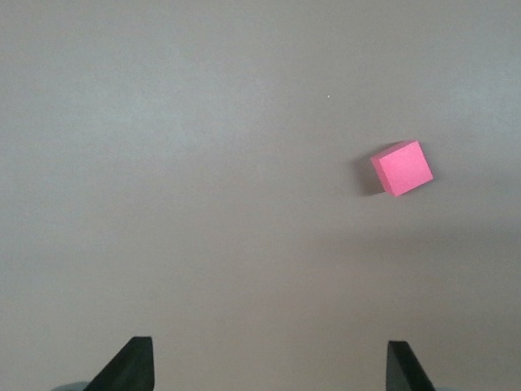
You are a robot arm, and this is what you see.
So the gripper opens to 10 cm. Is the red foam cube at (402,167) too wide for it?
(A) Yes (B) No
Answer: B
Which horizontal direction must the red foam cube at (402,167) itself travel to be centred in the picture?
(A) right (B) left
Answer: B
